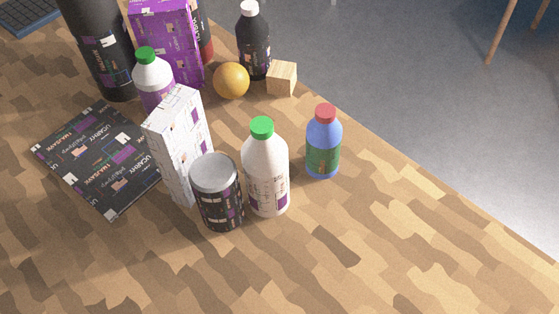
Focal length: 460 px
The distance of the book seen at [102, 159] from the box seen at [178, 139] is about 9.1 in.
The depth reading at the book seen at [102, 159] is 30.4 in.
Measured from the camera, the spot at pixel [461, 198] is 28.1 in away.
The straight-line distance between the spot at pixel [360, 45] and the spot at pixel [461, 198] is 65.9 in.
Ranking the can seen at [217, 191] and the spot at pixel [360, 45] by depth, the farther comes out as the spot at pixel [360, 45].
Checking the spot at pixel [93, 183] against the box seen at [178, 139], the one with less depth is the box seen at [178, 139].
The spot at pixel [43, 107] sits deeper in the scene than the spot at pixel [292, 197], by 5.3 in.
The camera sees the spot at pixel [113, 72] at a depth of 31.6 in.
